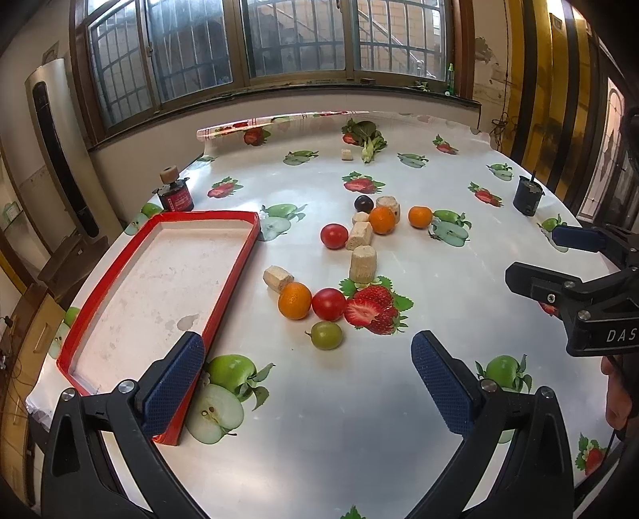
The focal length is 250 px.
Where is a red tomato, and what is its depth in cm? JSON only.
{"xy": [328, 304], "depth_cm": 22.3}
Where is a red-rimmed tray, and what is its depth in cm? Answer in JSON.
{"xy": [236, 271], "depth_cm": 26.7}
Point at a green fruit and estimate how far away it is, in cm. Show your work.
Position in the image: (326, 335)
Edges: (313, 343), (340, 327)
Apparent span = sqrt((340 - 313)^2 + (343 - 327)^2) = 31 px
True span ≈ 2.8 cm
Distance = focal length * true span / apparent span = 250 * 2.8 / 31 = 22.6 cm
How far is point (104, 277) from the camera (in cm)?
26.2
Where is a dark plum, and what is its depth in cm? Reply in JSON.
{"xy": [364, 203], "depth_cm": 34.5}
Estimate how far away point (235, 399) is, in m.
0.185
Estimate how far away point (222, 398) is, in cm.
18.5
